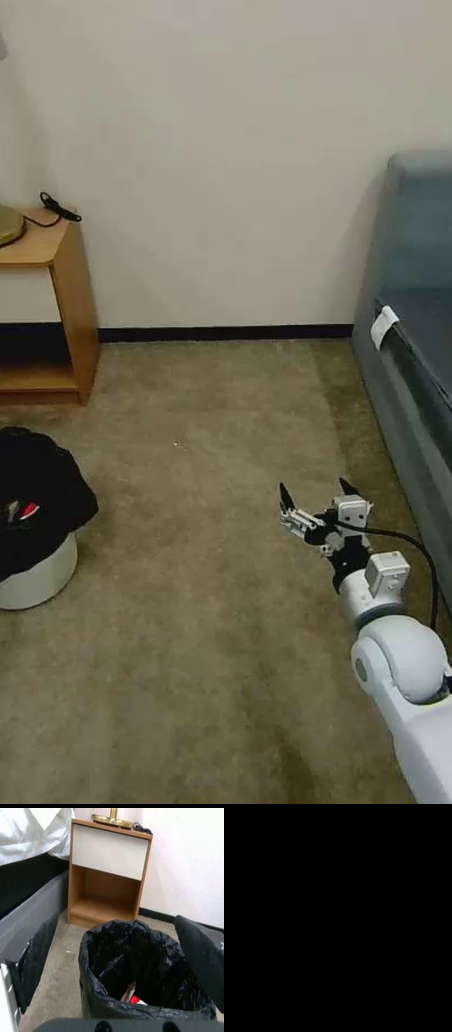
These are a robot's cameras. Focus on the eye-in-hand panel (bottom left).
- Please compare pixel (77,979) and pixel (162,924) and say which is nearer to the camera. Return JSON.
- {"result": "pixel (77,979)"}
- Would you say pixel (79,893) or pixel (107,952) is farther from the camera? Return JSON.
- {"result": "pixel (79,893)"}
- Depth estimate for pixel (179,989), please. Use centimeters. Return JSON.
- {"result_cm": 37.7}
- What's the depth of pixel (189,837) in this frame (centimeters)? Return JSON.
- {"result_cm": 97.8}
